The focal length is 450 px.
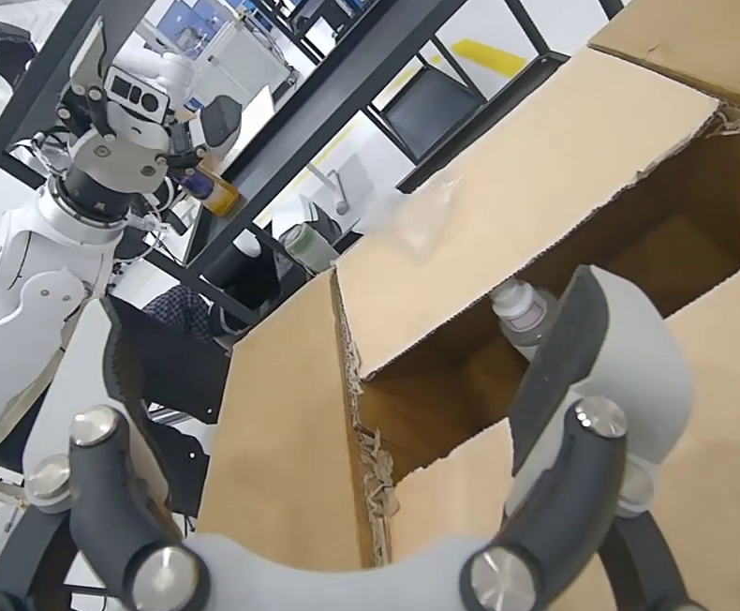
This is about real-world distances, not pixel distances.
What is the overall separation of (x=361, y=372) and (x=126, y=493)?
0.687ft

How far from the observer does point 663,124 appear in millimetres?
201

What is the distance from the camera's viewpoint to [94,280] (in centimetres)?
42.7

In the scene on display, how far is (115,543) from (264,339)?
30.3 cm

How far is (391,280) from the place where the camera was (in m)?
0.30

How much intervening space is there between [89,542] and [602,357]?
8.5cm

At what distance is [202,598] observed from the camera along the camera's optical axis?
0.06m

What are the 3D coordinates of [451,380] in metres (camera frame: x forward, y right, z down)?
(0.381, 0.065, 0.064)

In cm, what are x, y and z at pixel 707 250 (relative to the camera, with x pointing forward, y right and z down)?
(30.3, 22.9, -3.5)

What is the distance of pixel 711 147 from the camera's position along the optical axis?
0.713 ft

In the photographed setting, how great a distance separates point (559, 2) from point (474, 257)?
198.7 centimetres

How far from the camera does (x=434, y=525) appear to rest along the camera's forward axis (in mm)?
199

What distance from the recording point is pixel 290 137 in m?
0.77

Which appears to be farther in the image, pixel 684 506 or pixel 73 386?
pixel 684 506

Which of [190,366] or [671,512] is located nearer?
[671,512]

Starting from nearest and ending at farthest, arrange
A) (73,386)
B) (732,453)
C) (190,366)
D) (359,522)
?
(73,386) → (732,453) → (359,522) → (190,366)

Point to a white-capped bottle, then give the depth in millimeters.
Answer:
(515, 316), 263 millimeters

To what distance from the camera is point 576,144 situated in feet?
0.78
